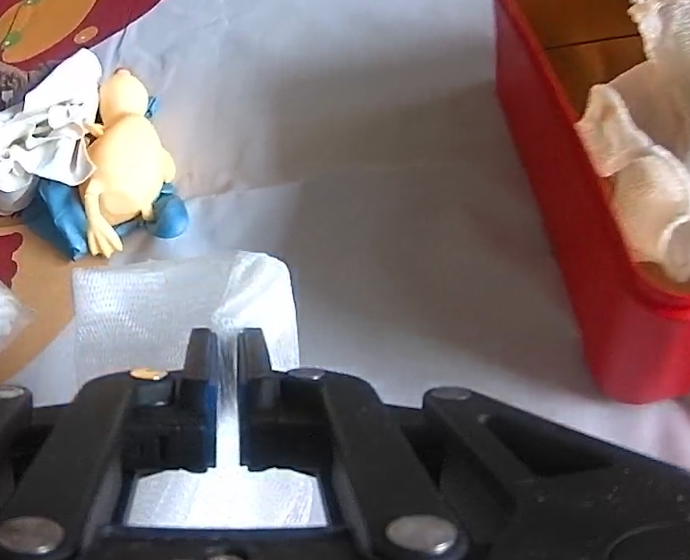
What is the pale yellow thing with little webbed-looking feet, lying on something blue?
A rubbery toy animal
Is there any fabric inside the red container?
Yes, there is some cream-coloured fabric in it.
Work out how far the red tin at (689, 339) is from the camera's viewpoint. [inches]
7.0
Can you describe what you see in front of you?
My black gripper is over a piece of white mesh on a pale cloth, with a yellow toy animal on something blue at the upper left and a red container holding cream-coloured fabric on the right.
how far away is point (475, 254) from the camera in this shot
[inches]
10.4
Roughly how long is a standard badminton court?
A standard badminton court is about 13.4 metres long.
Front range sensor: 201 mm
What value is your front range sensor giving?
My front range sensor reads 201 mm.
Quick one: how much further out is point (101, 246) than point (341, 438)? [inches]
8.2
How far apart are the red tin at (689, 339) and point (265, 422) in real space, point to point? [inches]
5.4
